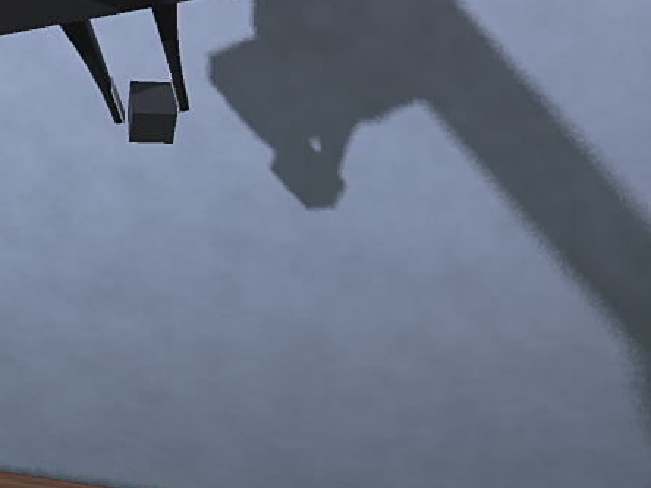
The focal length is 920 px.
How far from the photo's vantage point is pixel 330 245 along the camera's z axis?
0.827m

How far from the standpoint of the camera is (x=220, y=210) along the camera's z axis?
81.0cm

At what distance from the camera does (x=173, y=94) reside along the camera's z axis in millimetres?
587

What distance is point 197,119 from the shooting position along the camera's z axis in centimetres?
73.8

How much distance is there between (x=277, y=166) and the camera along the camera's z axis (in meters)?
0.765

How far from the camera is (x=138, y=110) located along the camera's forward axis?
0.571 m

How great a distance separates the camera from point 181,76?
1.850 ft

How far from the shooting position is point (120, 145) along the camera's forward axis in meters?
0.768

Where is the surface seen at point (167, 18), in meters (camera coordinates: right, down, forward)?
(-0.090, -0.129, 0.518)

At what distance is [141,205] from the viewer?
81.8 centimetres
